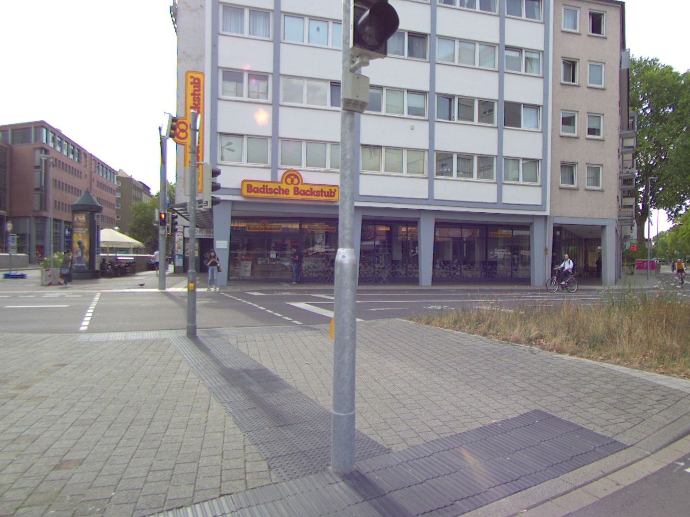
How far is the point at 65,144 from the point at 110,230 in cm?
5693

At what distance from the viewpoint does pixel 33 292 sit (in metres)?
14.3

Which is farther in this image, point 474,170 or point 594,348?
point 474,170

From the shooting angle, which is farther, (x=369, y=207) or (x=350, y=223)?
(x=369, y=207)

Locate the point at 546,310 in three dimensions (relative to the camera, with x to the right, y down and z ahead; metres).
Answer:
(4.08, 1.02, 9.02)

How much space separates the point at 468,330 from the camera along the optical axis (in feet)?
25.6

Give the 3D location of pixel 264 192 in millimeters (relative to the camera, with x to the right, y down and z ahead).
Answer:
(-3669, -2905, 20701)

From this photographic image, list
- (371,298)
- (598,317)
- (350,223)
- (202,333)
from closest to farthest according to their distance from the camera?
1. (350,223)
2. (598,317)
3. (202,333)
4. (371,298)

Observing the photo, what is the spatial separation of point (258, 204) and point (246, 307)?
1198 cm

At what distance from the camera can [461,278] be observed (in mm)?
22898

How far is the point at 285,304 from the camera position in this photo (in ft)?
40.2

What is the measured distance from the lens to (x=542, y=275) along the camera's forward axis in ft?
80.8

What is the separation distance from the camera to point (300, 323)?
913 centimetres

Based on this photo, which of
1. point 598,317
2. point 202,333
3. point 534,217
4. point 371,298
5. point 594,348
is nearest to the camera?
point 594,348

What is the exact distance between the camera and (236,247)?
94.9 feet

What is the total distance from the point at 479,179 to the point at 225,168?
1263 centimetres

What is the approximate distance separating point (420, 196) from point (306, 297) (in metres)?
10.8

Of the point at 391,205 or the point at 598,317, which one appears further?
the point at 391,205

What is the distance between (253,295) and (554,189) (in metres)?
18.4

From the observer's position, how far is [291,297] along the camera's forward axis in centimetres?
1386

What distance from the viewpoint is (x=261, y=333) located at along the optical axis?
321 inches

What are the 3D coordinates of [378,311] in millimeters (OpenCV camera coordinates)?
(772, 1168, 10237)

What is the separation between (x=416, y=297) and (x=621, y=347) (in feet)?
26.8
